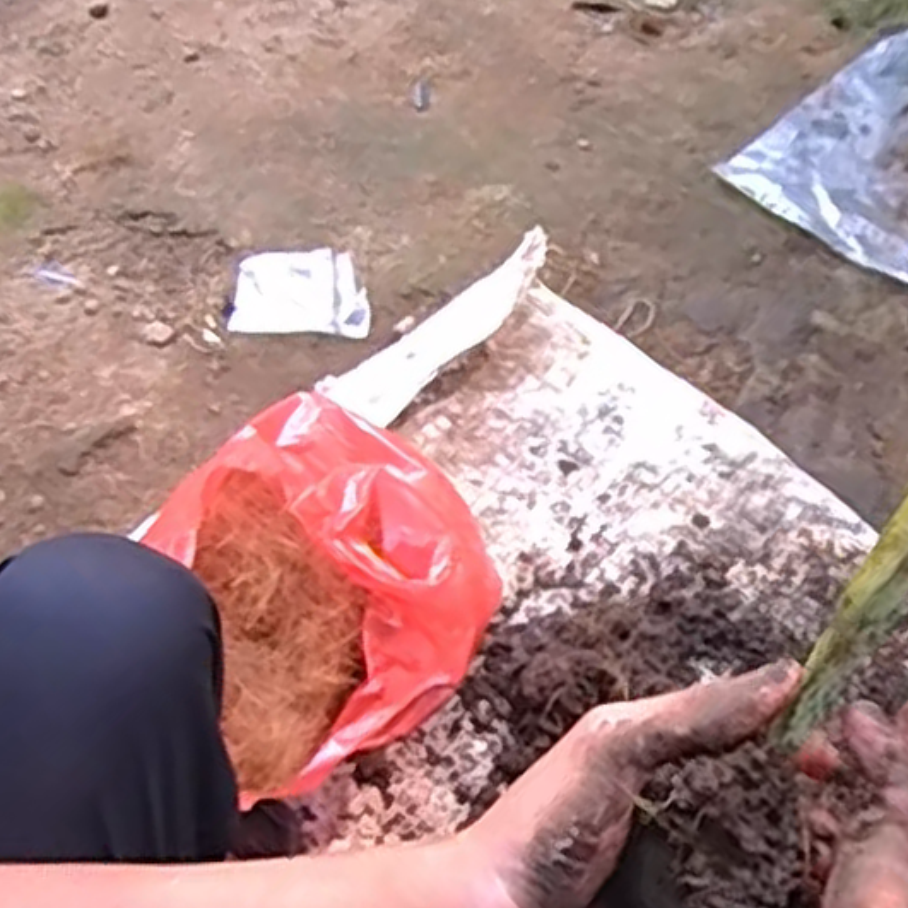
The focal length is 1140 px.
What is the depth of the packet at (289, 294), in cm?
118.0
